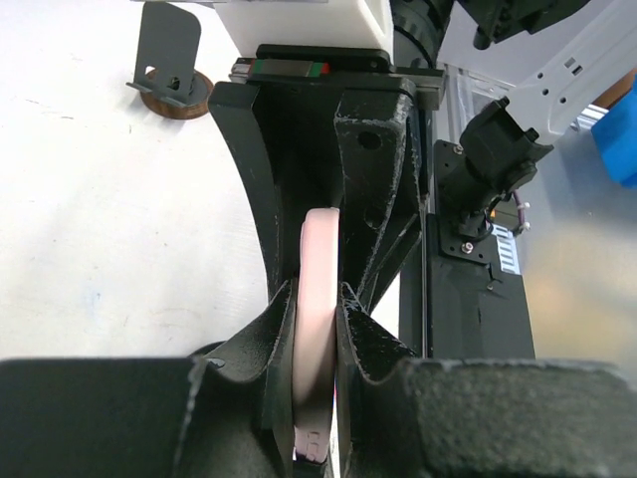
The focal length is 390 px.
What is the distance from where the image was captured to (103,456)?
0.098 ft

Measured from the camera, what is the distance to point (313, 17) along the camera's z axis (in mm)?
124

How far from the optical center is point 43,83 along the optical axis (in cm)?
45.8

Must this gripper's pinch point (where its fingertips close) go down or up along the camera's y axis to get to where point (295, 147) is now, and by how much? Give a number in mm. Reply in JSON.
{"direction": "up", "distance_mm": 55}

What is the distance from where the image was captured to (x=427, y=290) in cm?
46.2

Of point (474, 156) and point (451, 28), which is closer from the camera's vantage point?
point (474, 156)

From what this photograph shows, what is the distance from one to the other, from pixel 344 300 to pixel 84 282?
1.088ft

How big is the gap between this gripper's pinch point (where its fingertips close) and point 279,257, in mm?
32

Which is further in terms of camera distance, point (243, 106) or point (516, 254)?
point (516, 254)

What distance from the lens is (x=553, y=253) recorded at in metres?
0.543

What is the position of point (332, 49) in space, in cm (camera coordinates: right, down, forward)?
(0.4, -6.7, 13.2)

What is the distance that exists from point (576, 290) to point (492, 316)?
156mm

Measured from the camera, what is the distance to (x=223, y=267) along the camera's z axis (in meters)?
0.406

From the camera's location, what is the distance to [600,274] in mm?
548

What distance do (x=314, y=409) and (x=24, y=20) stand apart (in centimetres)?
63.9

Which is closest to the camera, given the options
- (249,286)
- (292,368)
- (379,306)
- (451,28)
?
(292,368)

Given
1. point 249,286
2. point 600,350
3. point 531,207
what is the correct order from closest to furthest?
point 249,286 → point 600,350 → point 531,207

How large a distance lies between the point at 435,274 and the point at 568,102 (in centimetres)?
22.3

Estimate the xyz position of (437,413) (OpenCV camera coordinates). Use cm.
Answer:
(0.9, 1.4, 3.1)

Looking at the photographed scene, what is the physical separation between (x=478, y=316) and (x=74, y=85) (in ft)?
1.829

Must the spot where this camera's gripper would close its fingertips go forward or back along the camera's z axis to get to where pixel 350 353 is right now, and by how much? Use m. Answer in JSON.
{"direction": "back", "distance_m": 0.068}

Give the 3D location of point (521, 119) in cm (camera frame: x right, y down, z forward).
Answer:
(20.7, -13.0, 40.0)

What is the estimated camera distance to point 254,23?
0.437ft

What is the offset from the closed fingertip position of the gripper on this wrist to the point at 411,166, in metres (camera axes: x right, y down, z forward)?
(0.039, -0.049, 0.011)

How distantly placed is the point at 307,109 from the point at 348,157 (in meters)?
0.023

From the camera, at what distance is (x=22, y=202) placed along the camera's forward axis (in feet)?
1.253

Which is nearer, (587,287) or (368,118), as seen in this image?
(368,118)
